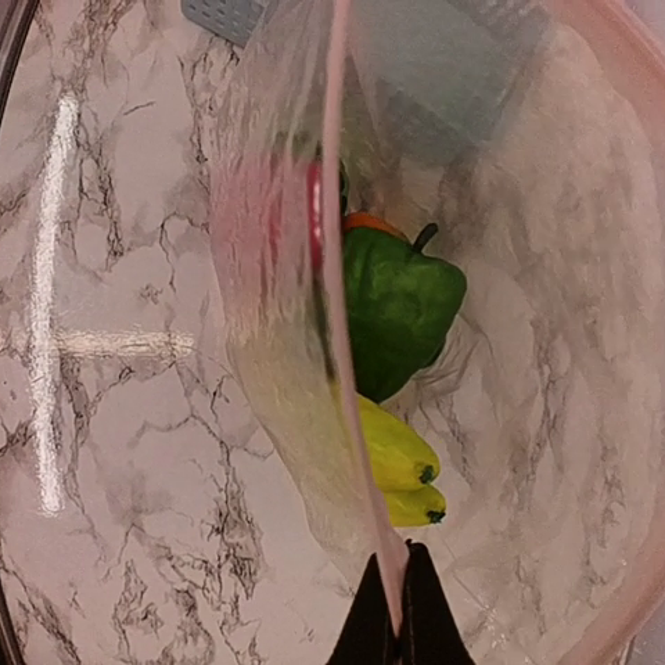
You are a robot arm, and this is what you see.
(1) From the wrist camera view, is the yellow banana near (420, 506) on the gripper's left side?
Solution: no
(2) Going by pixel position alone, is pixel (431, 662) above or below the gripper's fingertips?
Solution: Pixel (431, 662) appears below the gripper's fingertips in the image.
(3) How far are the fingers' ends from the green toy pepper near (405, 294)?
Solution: I estimate 13.5cm.
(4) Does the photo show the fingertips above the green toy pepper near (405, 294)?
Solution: No.
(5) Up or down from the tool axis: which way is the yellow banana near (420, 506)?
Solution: The gripper should go down.
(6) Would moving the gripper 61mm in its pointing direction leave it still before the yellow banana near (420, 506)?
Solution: no
